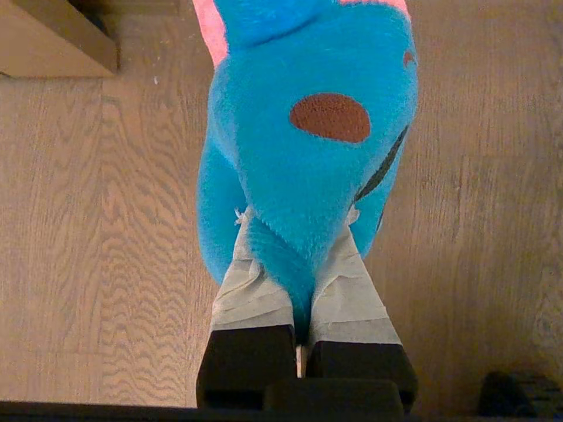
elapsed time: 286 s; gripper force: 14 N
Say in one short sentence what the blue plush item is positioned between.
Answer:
The blue plush item is between the two taped fingers of the gripper.
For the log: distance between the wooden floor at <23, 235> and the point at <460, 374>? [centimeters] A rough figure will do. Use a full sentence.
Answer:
In the real scene, the wooden floor at <23, 235> and the point at <460, 374> are separated by 70 centimeters, point to point.
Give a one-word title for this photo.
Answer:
Grasp
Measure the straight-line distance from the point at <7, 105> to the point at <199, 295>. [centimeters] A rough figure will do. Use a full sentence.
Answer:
Between the point at <7, 105> and the point at <199, 295>, the distance is 40 centimeters.
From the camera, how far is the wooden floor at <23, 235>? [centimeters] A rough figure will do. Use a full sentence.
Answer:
The camera sees the wooden floor at <23, 235> at a depth of 55 centimeters.
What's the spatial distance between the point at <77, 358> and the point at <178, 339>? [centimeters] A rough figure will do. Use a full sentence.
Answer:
The point at <77, 358> and the point at <178, 339> are 17 centimeters apart.
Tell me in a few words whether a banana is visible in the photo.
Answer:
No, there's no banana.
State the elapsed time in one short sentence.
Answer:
The elapsed time is 286 s.
